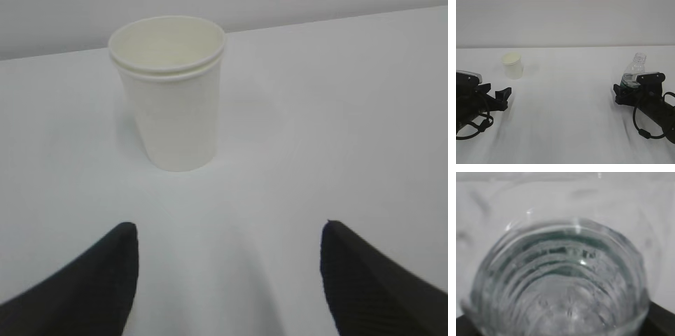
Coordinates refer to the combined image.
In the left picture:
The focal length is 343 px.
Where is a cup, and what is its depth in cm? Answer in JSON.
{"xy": [172, 91], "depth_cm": 19.3}
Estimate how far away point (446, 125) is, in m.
0.279
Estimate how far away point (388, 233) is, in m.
0.202
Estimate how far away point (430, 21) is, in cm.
44.1
